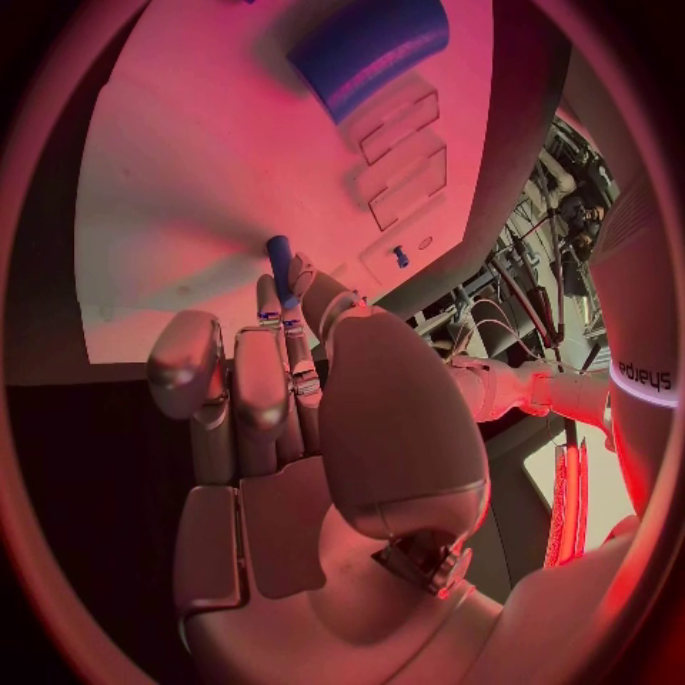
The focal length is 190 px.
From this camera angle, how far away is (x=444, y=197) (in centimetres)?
16.9

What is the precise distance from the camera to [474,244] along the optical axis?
1.094ft

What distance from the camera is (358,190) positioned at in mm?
128

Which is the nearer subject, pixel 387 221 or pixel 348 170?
pixel 348 170

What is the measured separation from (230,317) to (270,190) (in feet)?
0.40

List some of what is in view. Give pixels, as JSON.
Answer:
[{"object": "small blue peg", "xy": [280, 266]}]

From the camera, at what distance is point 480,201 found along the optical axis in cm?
20.1

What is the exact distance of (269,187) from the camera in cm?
9.8

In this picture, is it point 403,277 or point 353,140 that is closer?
point 353,140

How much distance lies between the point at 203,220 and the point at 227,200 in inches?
0.73

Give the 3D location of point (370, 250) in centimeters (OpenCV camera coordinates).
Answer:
(3.6, -8.0, 20.1)

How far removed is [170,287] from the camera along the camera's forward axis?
4.40 inches

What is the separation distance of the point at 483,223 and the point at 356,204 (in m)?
0.29

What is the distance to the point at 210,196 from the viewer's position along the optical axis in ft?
0.27

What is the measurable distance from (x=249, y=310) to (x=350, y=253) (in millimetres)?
118

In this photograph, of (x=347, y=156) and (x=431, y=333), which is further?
(x=431, y=333)

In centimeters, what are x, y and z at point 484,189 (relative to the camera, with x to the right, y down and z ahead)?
(19.3, -16.1, 17.9)

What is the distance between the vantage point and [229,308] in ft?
0.56
